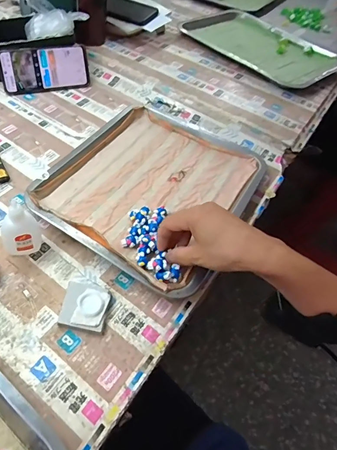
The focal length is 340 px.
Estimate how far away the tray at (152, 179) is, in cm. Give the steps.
Edges: (29, 186), (202, 284)
True span ≈ 30.6 cm
Span in pixels = sqrt((202 - 29)^2 + (284 - 186)^2) = 199 px
Distance = focal length * true span / span in pixels = 340 * 30.6 / 199 = 52.3 cm
